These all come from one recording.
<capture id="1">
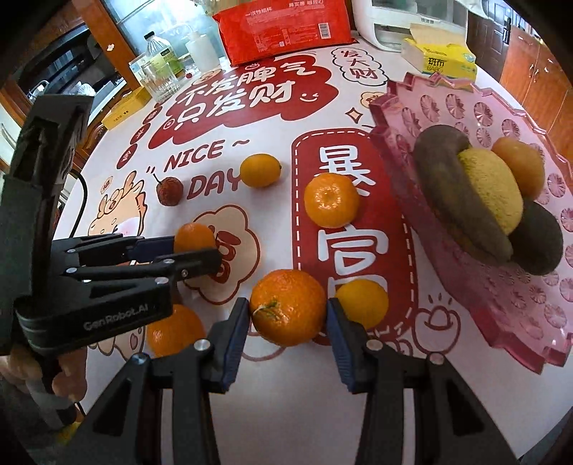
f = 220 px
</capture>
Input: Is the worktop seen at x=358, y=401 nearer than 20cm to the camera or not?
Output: yep
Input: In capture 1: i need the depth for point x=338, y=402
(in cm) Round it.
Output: about 12cm
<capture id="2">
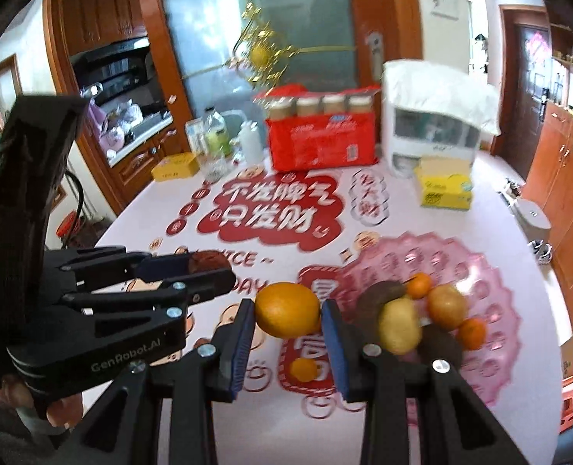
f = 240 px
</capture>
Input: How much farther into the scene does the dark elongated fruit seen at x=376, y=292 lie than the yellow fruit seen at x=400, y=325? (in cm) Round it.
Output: about 5cm
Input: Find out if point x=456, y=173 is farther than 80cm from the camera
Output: nope
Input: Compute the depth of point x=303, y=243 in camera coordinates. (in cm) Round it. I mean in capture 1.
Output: about 17cm
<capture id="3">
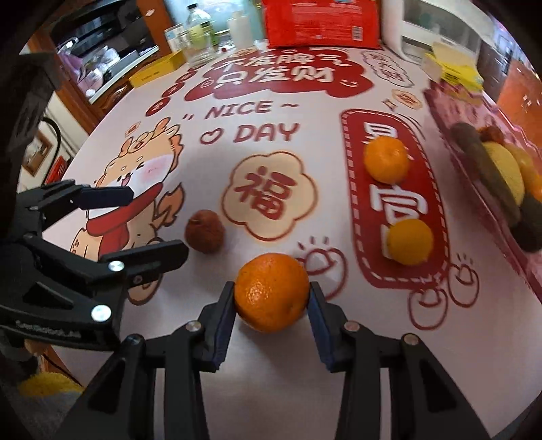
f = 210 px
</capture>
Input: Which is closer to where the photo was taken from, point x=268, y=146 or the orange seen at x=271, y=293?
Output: the orange seen at x=271, y=293
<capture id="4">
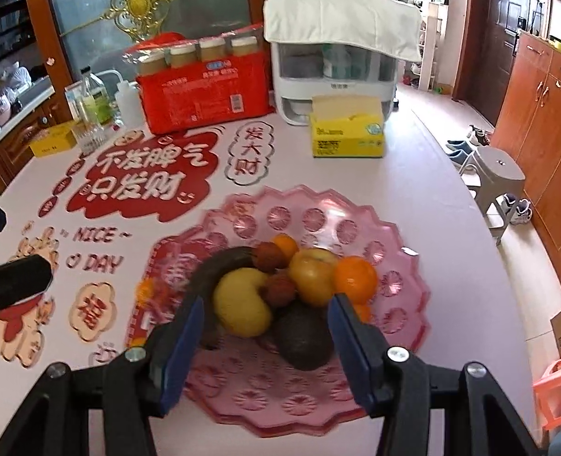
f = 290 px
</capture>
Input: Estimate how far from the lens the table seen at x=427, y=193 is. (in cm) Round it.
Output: about 43cm
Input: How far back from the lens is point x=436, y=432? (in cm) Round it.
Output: about 21cm
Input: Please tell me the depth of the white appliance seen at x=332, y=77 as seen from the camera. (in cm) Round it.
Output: about 49cm
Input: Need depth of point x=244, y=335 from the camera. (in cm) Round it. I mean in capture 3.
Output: about 13cm
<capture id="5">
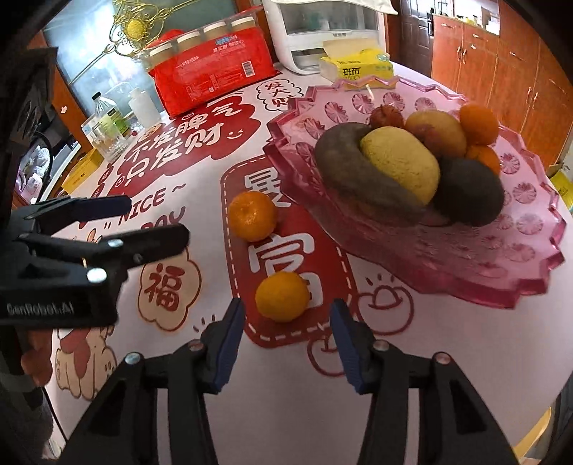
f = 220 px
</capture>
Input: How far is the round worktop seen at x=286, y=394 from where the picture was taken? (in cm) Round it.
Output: about 12cm
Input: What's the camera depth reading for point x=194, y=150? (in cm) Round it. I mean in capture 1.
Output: about 25cm
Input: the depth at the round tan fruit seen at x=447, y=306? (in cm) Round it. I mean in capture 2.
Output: about 24cm
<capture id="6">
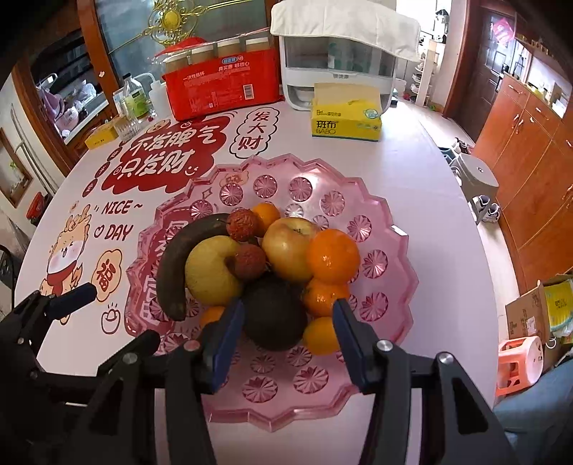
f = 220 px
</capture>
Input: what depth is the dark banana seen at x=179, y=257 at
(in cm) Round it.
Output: about 19cm
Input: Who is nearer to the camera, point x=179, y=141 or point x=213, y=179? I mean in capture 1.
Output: point x=213, y=179
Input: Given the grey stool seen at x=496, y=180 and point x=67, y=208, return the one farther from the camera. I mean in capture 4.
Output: the grey stool seen at x=496, y=180
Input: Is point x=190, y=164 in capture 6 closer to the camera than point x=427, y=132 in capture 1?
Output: nope
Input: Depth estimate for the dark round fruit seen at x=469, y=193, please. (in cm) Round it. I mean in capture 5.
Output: about 12cm
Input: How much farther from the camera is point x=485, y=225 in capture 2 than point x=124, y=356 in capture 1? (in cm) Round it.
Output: 23cm
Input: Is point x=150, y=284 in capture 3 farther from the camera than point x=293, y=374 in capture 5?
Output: yep
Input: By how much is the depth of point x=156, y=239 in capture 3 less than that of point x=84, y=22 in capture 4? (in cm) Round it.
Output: 34cm
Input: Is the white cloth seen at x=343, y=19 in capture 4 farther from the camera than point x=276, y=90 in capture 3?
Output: yep
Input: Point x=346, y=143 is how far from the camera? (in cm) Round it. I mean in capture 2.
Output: about 56cm
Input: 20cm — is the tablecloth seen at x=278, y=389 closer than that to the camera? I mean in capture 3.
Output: yep
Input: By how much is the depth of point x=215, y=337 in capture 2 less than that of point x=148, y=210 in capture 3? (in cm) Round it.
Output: 10cm
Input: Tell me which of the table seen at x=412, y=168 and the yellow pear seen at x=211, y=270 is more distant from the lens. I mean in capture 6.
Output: the table
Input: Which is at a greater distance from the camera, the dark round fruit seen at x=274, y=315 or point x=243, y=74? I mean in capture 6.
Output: point x=243, y=74
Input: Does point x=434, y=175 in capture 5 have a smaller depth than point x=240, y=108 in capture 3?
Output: yep
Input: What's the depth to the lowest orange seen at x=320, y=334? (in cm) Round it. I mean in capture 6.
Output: about 16cm
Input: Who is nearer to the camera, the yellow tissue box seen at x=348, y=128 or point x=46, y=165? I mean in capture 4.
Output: the yellow tissue box seen at x=348, y=128
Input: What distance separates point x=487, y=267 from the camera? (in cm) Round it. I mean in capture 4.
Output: about 33cm
